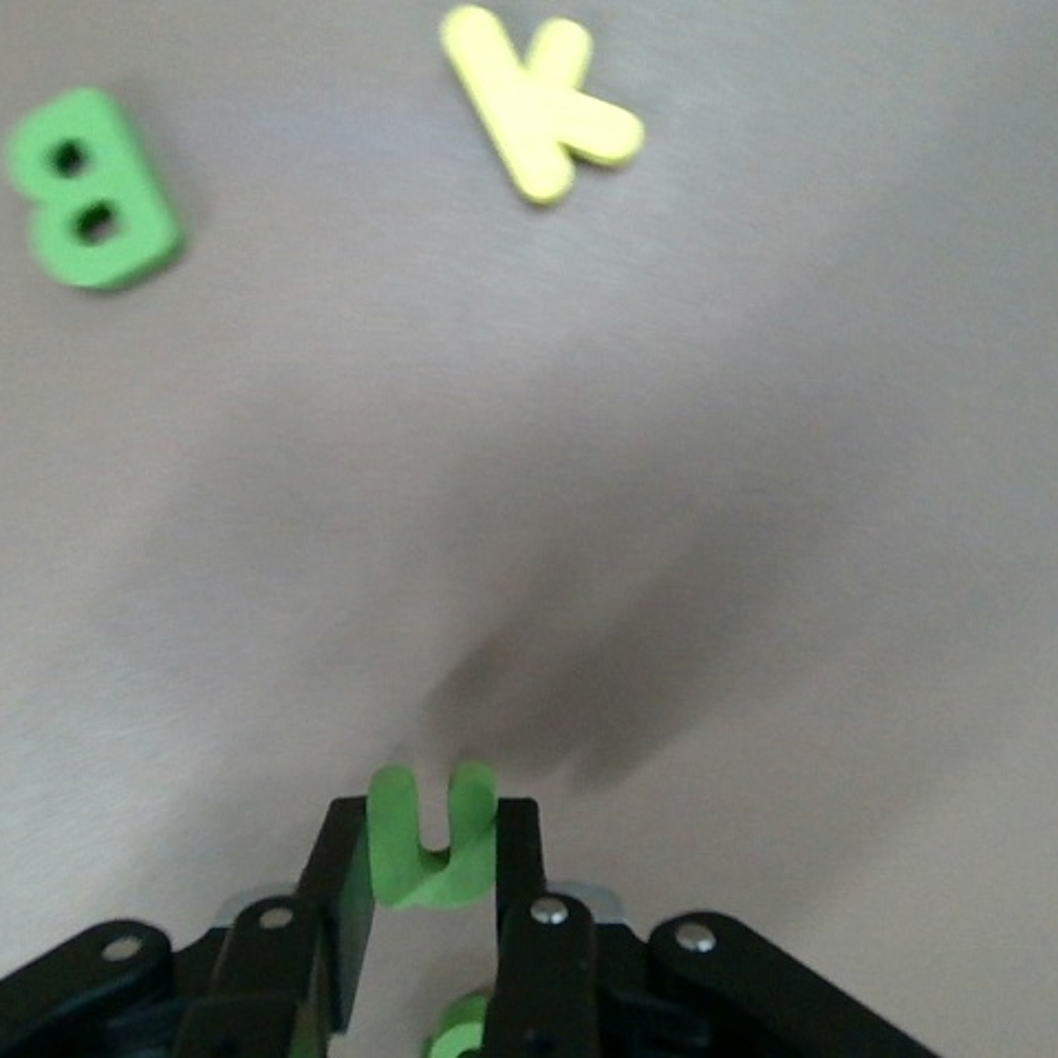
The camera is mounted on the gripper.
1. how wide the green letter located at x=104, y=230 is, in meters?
0.024 m
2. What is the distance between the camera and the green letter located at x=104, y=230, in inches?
6.2 in
